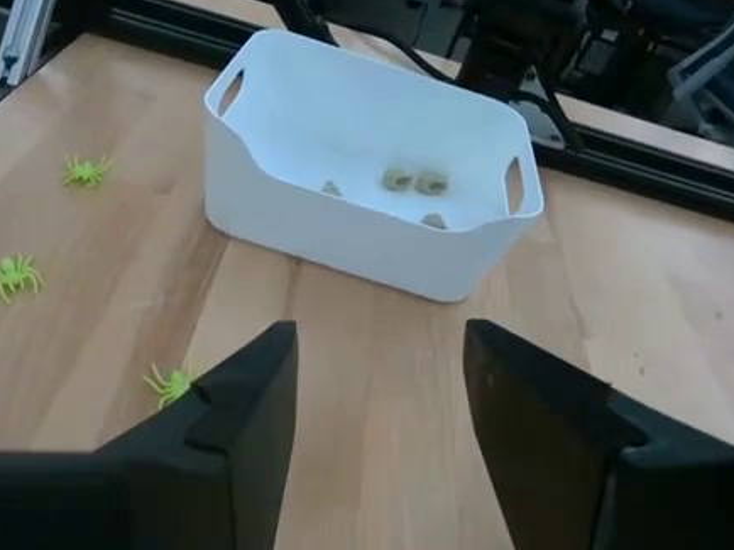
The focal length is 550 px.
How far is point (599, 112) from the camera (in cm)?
62.8
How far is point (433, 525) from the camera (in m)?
0.243
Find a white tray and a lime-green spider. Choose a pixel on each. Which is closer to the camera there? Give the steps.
White tray: pixel (332, 117), depth ≈ 40.9 cm
Lime-green spider: pixel (12, 276), depth ≈ 27.8 cm
Comparison: 27.8 < 40.9
Closer: lime-green spider
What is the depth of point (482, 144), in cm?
39.5
